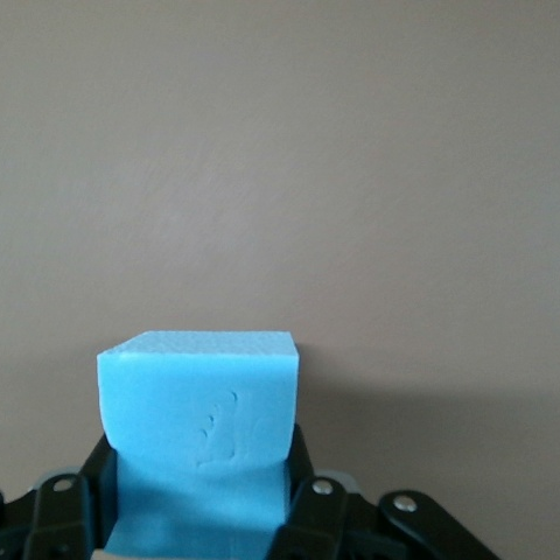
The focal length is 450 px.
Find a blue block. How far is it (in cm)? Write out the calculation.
Pixel: (200, 405)
Edge pixels: (113, 445), (289, 445)
Apparent size = 289 - 113 = 176 px
Actual size ≈ 5.3 cm
Distance from the camera = focal length * actual size / apparent size = 450 * 5.3 / 176 = 13.6 cm
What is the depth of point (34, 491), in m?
0.114
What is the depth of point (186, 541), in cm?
13.7
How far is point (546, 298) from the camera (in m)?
0.205
